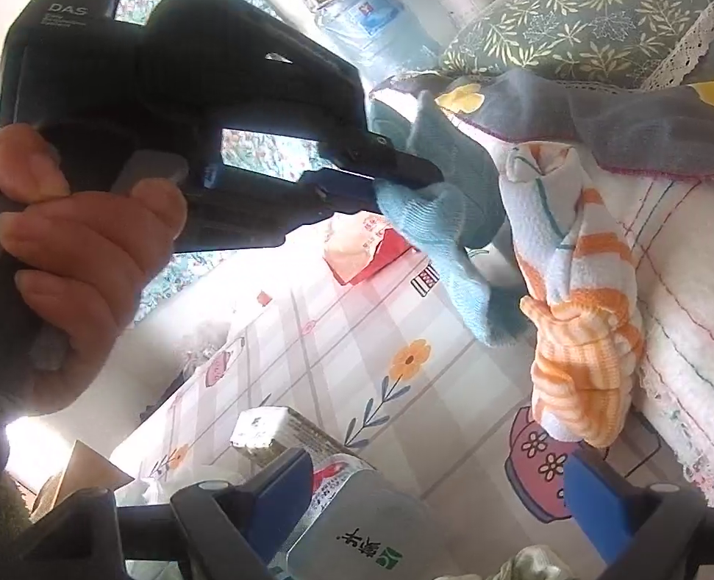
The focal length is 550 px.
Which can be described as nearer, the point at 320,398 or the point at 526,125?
the point at 526,125

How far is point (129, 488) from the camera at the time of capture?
0.309 meters

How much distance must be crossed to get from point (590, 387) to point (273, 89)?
161 millimetres

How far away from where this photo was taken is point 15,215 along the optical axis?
0.142 m

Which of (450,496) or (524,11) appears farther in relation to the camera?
(524,11)

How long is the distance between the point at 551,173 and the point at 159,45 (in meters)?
0.143

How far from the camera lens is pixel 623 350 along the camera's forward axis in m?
0.181

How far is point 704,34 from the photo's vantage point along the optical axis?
1.021 feet

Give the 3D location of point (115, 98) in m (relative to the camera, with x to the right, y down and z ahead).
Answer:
(-0.089, -0.070, 0.180)

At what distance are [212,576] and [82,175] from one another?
152 millimetres

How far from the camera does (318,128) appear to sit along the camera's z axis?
21.0cm

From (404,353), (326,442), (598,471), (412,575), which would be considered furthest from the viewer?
(404,353)

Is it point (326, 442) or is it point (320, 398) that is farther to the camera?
point (320, 398)

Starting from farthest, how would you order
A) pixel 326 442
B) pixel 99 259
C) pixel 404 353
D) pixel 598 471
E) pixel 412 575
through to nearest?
1. pixel 404 353
2. pixel 326 442
3. pixel 412 575
4. pixel 99 259
5. pixel 598 471

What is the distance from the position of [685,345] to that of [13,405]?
0.693ft

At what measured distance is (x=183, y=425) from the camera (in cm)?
62.7

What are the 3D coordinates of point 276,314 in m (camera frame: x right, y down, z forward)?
(-0.095, 0.027, 0.648)

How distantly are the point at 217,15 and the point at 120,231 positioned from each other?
82 mm

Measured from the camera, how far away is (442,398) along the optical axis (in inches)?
12.53

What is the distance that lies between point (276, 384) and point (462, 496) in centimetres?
28.6

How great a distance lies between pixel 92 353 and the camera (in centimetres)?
15.2

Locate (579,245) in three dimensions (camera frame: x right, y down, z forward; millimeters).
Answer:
(72, -16, 171)

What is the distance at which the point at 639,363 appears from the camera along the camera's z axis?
189mm
